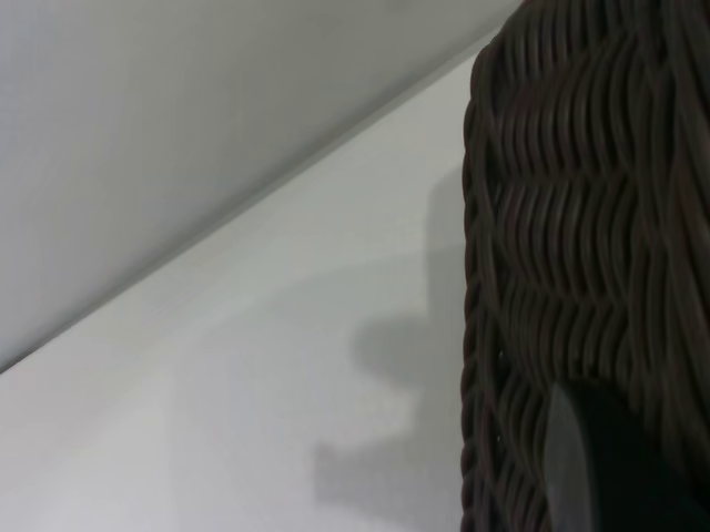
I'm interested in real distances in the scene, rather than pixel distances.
**how far apart point x=154, y=420 and point x=123, y=277**
9.8 centimetres

**how far apart point x=150, y=466 and point x=338, y=481**
9.8 centimetres

**how far apart point x=414, y=425 and point x=234, y=447**
9.1 centimetres

**Point x=150, y=466: less than 20 centimetres from camera? Answer yes or no.**
no

**How far does point x=320, y=483 lie from the point of view of this shot?**
32.9 centimetres

**Estimate how far from the lens point x=414, y=425 is.**
32.6 centimetres

